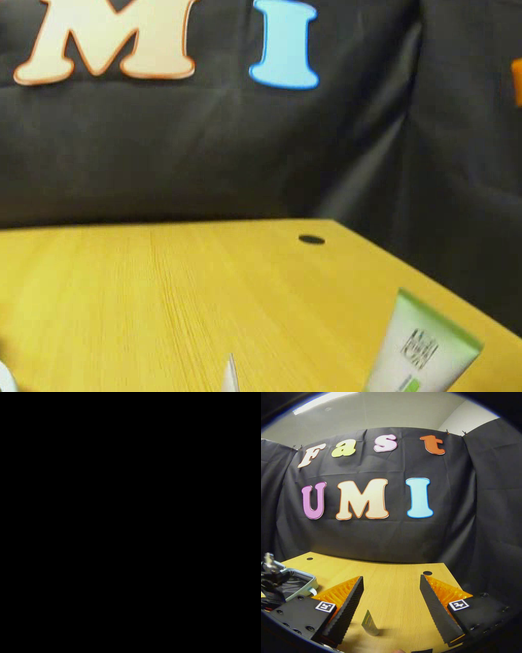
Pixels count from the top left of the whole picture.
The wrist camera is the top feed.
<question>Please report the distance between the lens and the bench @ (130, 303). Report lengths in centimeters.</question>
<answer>About 34.7 cm</answer>
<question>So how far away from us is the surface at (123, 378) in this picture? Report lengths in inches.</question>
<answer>About 8.7 in</answer>
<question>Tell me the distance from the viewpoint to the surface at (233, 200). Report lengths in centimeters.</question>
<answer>About 72.4 cm</answer>
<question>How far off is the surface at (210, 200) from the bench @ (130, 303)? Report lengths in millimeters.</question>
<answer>About 382 mm</answer>
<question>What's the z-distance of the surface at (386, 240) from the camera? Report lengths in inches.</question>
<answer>About 35.4 in</answer>
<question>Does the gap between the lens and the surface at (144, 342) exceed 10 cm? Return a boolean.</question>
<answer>True</answer>
